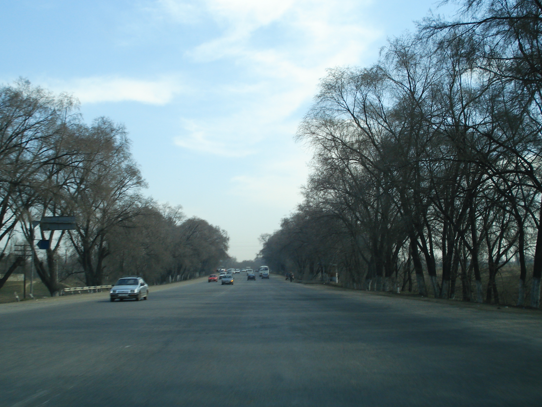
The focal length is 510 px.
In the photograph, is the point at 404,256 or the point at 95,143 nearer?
the point at 95,143

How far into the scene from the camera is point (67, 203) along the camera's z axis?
1373 inches

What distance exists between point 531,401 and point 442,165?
751 inches

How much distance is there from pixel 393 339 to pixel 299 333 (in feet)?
8.38

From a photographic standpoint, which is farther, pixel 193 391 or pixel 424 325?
pixel 424 325

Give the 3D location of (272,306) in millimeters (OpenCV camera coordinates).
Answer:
(51, 4985, 24653)

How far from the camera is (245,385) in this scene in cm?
750

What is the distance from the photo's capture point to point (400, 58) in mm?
33693

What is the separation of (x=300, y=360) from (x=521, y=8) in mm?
15018

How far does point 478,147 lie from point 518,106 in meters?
4.50

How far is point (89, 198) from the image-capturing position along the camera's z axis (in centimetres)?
4527

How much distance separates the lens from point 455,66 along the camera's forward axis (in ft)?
69.1

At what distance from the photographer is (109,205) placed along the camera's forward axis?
49467mm

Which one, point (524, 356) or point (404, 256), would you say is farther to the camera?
point (404, 256)

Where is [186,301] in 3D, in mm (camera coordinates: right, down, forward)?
(-4991, 5780, 29963)

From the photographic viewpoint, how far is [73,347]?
11.1 meters

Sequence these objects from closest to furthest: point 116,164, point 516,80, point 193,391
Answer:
point 193,391 → point 516,80 → point 116,164

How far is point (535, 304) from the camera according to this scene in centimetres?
2546

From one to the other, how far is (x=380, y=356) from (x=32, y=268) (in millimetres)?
33847

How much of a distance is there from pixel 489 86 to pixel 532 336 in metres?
9.98

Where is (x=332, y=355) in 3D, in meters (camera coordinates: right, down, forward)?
(1.22, 3.02, 10.15)

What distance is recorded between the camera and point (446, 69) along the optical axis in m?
24.7

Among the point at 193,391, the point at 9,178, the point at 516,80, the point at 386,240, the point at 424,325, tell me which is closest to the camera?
the point at 193,391
